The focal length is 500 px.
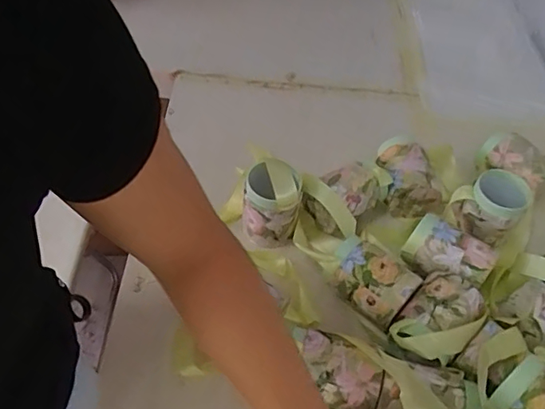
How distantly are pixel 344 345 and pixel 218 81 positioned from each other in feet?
1.74

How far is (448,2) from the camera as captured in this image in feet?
3.54

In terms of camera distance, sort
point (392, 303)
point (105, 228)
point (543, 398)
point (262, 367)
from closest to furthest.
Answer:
point (105, 228) → point (262, 367) → point (543, 398) → point (392, 303)

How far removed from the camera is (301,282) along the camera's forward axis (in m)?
0.62

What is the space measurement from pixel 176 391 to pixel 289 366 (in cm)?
21.5

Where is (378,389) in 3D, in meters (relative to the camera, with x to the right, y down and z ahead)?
(0.104, 0.181, 0.491)

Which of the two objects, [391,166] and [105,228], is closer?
[105,228]

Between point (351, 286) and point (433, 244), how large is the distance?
0.382 ft

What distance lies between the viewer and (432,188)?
0.66m

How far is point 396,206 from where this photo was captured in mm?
678

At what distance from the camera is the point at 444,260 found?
59.8 centimetres

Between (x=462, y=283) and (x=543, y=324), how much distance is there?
0.307 feet

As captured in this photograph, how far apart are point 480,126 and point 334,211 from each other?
1.096 ft

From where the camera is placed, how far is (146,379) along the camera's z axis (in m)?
0.54

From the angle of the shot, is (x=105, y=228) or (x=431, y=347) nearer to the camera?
(x=105, y=228)

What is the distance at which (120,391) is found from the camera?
0.53 meters

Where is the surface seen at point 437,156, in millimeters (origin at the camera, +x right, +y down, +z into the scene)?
(240, -70, 728)

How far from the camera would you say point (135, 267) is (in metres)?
0.62

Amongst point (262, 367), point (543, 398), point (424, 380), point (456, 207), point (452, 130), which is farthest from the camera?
point (452, 130)

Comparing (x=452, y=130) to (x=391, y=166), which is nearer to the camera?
(x=391, y=166)

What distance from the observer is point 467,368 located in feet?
1.70

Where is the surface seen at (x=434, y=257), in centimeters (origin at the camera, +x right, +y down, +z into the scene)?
(19.5, 6.4, 60.4)

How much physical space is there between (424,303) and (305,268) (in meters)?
0.16
